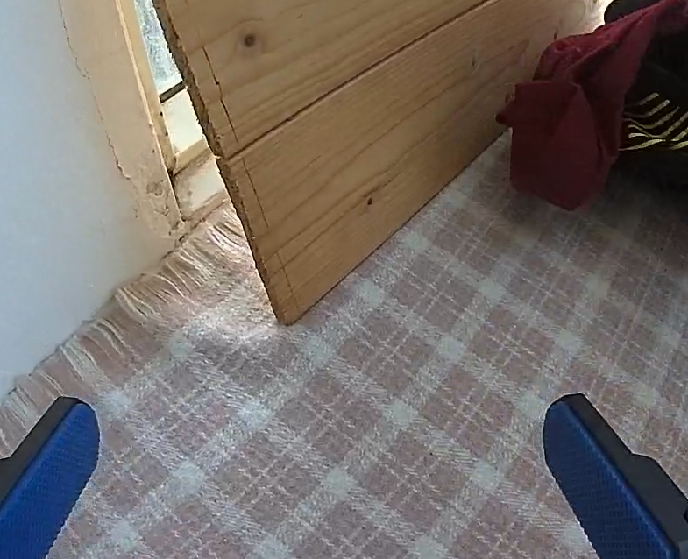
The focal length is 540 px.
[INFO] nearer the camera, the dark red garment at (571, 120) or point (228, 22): point (228, 22)
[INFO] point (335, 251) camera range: 23.2 cm
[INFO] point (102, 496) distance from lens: 18.7 cm
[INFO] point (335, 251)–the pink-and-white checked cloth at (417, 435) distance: 8.5 cm
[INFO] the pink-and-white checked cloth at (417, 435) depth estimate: 20.6 cm
